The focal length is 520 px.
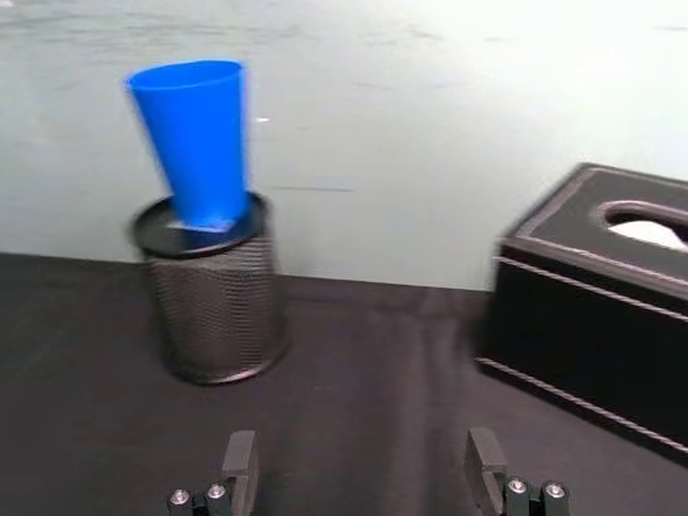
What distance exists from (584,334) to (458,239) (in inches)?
15.97

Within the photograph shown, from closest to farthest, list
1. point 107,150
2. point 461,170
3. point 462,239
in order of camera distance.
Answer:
point 461,170 → point 462,239 → point 107,150

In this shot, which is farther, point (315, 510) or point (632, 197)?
point (632, 197)

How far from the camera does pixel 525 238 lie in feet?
0.881

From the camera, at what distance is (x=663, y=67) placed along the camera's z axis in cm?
51.2

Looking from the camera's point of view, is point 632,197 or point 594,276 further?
point 632,197

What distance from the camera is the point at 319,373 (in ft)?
1.063

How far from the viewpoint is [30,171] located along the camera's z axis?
0.762 metres

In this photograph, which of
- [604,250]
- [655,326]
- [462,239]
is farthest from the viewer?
[462,239]

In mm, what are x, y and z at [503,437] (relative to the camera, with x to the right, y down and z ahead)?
(86, 97, 276)

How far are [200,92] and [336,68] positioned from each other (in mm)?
359

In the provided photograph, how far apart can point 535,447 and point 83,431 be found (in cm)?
25.3

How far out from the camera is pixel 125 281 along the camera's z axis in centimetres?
42.0

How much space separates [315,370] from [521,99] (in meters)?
0.388

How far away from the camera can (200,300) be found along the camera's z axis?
0.934 feet

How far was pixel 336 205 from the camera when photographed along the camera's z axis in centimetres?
67.4

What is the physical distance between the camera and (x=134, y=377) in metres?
0.327

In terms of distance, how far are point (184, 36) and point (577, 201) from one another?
489mm

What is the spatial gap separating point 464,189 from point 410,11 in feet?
0.674

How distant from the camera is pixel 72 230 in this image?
80.9 centimetres

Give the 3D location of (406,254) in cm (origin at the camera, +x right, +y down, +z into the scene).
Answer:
(8.2, -0.5, 69.1)

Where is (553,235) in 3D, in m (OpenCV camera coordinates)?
(0.107, -0.011, 0.270)
